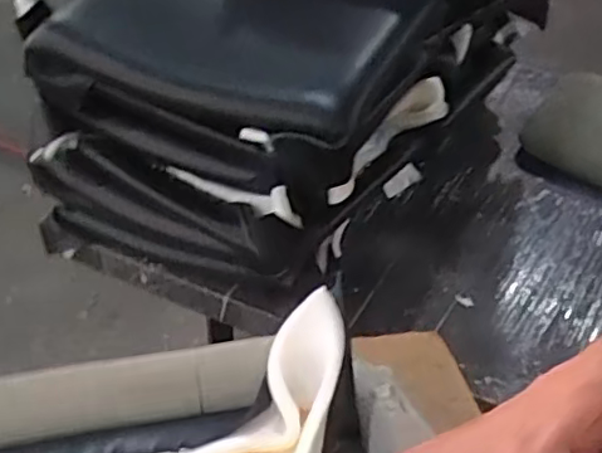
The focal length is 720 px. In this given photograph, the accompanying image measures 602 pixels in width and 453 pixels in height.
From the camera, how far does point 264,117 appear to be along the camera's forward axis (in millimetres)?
865

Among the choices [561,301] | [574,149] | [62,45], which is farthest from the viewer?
[574,149]

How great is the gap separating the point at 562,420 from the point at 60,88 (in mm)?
902

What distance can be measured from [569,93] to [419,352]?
38.10 inches

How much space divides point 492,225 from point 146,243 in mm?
615

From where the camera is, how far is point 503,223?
51.76 inches

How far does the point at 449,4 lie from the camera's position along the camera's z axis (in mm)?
1134

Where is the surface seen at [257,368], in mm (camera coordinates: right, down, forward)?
(-34, 111, 562)

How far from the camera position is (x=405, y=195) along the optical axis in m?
1.338

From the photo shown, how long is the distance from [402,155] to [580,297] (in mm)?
376

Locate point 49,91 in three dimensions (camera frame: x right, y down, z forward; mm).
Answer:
(-365, -196, 1059)

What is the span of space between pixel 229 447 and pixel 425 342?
0.788 ft

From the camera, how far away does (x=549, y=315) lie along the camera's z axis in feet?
3.711

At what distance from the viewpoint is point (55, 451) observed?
1.744 feet

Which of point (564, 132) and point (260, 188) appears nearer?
point (260, 188)

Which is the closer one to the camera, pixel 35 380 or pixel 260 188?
pixel 35 380

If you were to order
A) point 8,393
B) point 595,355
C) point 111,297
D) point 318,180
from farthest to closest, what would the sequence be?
1. point 111,297
2. point 318,180
3. point 8,393
4. point 595,355

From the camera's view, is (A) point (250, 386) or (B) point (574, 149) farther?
(B) point (574, 149)

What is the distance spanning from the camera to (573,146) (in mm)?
1427

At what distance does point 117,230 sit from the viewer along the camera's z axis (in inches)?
45.99

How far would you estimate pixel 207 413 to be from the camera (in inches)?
22.19

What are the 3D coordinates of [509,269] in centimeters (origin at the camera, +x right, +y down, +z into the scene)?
(35.2, 7.3, 120.8)

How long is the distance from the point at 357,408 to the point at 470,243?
0.780 metres
